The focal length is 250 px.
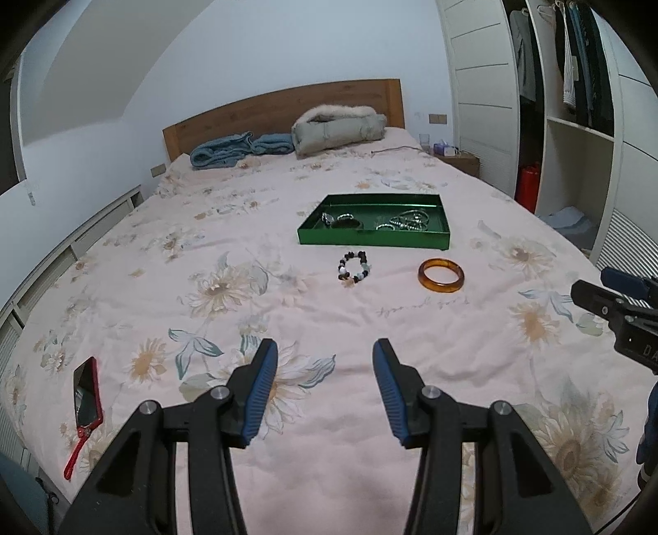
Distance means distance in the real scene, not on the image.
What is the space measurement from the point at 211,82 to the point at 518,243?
210.1cm

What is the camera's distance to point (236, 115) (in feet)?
4.93

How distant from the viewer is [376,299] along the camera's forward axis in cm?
35.6

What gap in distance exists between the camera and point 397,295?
1.165ft

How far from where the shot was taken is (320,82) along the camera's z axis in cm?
142.2

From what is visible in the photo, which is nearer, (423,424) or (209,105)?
(423,424)

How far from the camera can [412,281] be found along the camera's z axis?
37.3 centimetres

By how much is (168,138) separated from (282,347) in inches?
82.80

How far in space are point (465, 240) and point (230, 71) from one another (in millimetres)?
1959

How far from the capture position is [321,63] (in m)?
1.33

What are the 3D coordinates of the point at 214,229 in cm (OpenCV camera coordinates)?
(-31.8, -13.6, 66.5)

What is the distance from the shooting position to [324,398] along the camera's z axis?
24.4 cm

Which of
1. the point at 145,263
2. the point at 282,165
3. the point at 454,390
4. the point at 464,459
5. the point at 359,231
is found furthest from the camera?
the point at 282,165

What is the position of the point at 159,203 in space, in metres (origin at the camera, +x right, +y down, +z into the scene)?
(-0.927, -0.409, 1.148)

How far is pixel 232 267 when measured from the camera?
475 mm

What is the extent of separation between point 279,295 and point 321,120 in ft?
4.40

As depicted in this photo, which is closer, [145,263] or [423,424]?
[423,424]
